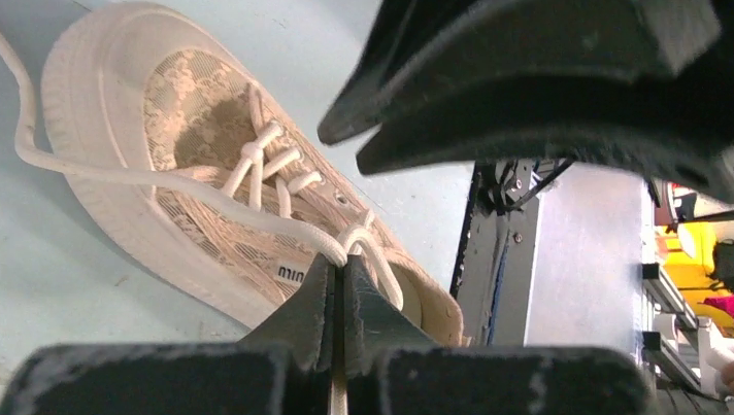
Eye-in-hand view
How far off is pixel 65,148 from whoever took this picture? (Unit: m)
Roughly 0.174 meters.
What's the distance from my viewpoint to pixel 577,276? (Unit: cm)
Roughly 57.9 centimeters.
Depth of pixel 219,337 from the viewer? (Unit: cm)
Roughly 23.2 centimeters.
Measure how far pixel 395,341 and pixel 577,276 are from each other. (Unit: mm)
Roughly 570 millimeters.
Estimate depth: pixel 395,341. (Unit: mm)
Roughly 78 millimeters.
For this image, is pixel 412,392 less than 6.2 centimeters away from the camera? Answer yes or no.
Yes.
